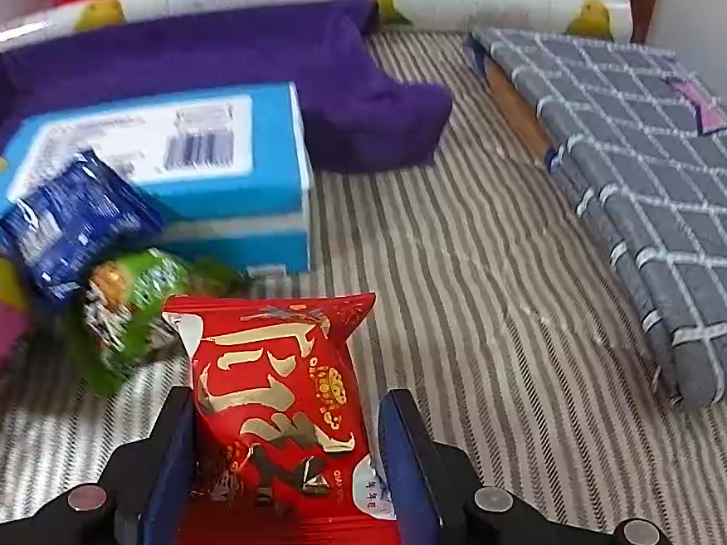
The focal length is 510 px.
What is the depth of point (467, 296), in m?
0.229
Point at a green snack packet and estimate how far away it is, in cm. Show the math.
Location: (121, 329)
Edge pixels: (111, 258), (177, 346)
Span in the image = √((177 - 111)² + (346 - 258)²) = 110 px
Real span ≈ 4.3 cm
Distance = focal length × real span / span in the image = 510 × 4.3 / 110 = 19.9 cm
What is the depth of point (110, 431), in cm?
19.2
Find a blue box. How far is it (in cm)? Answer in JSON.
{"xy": [218, 157], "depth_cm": 21.4}
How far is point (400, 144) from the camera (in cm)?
28.4
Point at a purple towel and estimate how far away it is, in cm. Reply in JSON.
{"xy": [365, 119], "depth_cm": 27.4}
